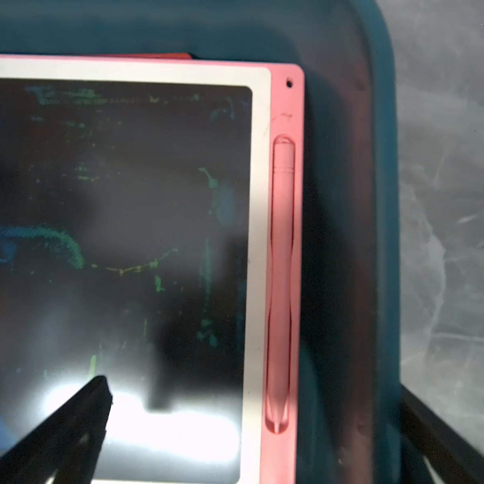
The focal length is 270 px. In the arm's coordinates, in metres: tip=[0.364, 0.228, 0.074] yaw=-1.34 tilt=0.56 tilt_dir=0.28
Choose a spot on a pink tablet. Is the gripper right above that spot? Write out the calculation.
Pink tablet: pixel (82, 199)
Spot straight below the gripper: (245, 368)
Offset right in the image ≈ -0.073 m
Offset up in the image ≈ 0.069 m
Image right, in the arm's axes = (cos(yaw), sin(yaw)) = (cos(-1.34), sin(-1.34)) = (0.229, -0.973)
Image up, in the arm's axes = (-sin(yaw), cos(yaw)) = (0.973, 0.229)
Move = offset right × image right + offset up × image up = -0.073 × (0.229, -0.973) + 0.069 × (0.973, 0.229) = (0.050, 0.087) m
New position = tip + move = (0.364, 0.228) + (0.050, 0.087) = (0.414, 0.315) m
Distance to move = √(0.050² + 0.087²) = 0.100 m
Lined up (within 0.02 m)? 0.100 ≥ 0.02, so no
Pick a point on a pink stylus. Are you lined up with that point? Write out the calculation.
Pink stylus: pixel (278, 365)
Spot straight below the gripper: (245, 368)
Offset right in the image ≈ 0.014 m
Offset up in the image ≈ 0.002 m
Image right, in the arm's axes = (cos(yaw), sin(yaw)) = (cos(-1.34), sin(-1.34)) = (0.229, -0.973)
Image up, in the arm's axes = (-sin(yaw), cos(yaw)) = (0.973, 0.229)
Move = offset right × image right + offset up × image up = 0.014 × (0.229, -0.973) + 0.002 × (0.973, 0.229) = (0.005, -0.013) m
New position = tip + move = (0.364, 0.228) + (0.005, -0.013) = (0.369, 0.215) m
Distance to move = √(0.005² + (-0.013)²) = 0.014 m
Lined up (within 0.02 m)? 0.014 < 0.02, so yes
